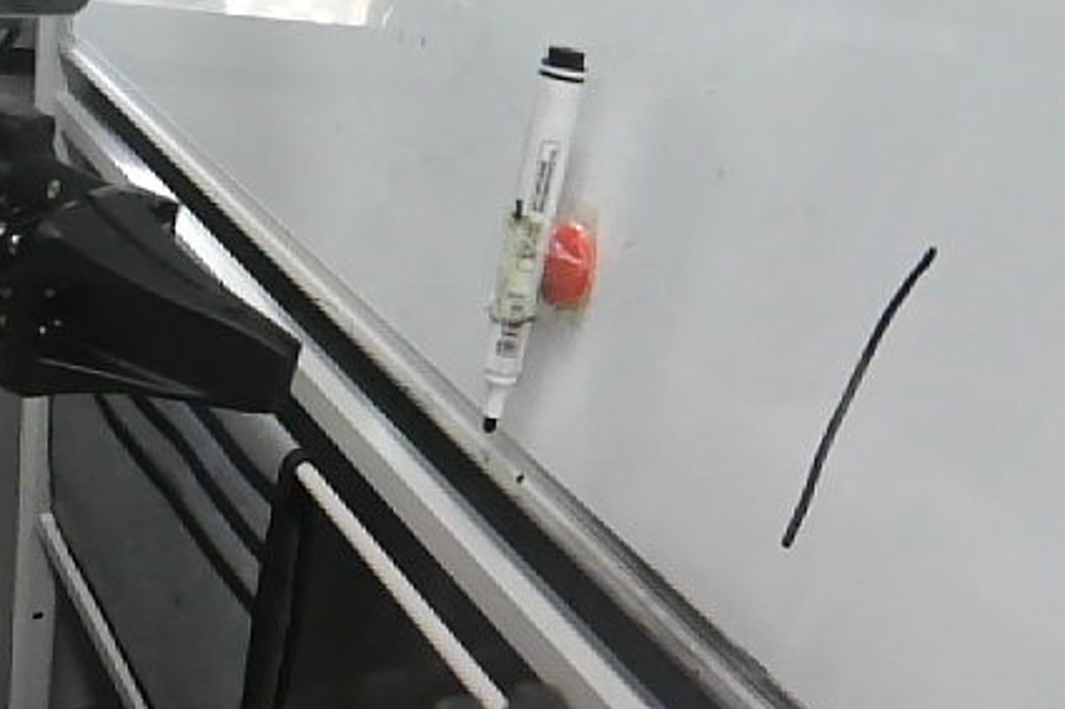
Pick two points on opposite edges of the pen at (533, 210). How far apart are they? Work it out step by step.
Physical span ≈ 14.5 cm
Edge pixels: (487, 432), (567, 49)
Apparent span = sqrt((567 - 487)^2 + (432 - 49)^2) = 391 px
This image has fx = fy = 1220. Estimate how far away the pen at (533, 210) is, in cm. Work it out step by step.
Depth = focal length * physical span / apparent span = 1220 * 14.5 / 391 = 45.2 cm
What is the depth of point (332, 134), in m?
0.566
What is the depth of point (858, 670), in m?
0.339
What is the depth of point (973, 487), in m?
0.303
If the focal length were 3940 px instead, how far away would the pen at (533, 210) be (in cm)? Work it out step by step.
Depth = focal length * physical span / apparent span = 3940 * 14.5 / 391 = 146.1 cm
